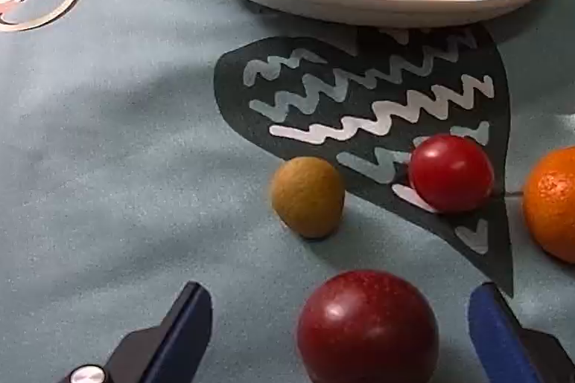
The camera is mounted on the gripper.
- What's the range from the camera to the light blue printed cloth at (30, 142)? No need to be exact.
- The camera is 18 cm from the light blue printed cloth at (30, 142).
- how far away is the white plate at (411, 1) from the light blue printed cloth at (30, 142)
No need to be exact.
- That's roughly 18 cm.
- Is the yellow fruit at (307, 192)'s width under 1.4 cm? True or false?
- False.
